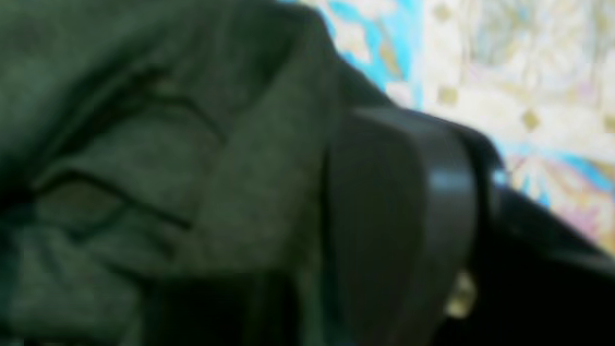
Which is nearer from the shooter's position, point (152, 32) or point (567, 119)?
point (152, 32)

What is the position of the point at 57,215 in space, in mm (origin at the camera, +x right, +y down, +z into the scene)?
(-71, 12, 158)

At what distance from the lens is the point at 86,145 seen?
16.2cm

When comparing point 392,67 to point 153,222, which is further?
point 392,67

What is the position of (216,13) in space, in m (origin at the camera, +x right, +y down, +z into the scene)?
(-0.026, -0.045, 0.167)

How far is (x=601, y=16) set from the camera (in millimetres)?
283

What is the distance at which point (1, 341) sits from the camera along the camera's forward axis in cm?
14.8

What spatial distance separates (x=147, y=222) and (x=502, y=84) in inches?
6.52

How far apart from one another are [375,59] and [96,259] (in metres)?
0.142

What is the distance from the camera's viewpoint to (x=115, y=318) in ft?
0.503

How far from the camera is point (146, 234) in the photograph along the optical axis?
16.0 cm

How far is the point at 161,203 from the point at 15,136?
0.045 meters

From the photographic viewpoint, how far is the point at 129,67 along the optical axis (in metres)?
0.163

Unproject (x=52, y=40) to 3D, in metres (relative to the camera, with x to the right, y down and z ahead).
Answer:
(-0.074, -0.039, 0.163)

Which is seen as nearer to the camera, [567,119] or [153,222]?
[153,222]

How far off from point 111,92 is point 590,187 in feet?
0.647

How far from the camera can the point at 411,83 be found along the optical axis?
0.822 ft

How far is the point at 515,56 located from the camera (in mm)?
267

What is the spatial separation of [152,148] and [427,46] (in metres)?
0.136

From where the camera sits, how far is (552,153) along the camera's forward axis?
26.4cm

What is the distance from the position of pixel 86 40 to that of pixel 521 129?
178mm
